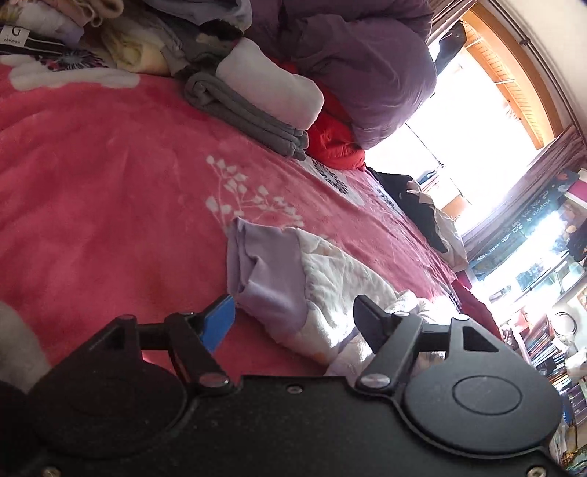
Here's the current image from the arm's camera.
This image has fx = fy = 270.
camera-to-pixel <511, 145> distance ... 2.68 metres
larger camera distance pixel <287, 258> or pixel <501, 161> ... pixel <501, 161>
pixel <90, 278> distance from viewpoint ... 0.13 metres
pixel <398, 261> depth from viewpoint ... 0.55 metres
